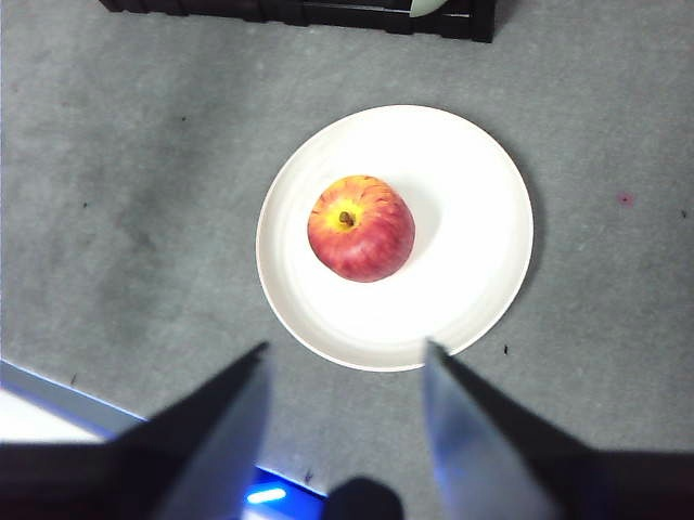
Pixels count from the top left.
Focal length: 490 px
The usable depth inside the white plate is 2.4 centimeters.
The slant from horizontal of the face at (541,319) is 0 deg.
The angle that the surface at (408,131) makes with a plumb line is 55 deg.
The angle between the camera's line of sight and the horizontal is 68 deg.
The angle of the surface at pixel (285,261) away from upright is 63 deg.
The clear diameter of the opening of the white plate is 18.8 centimeters.
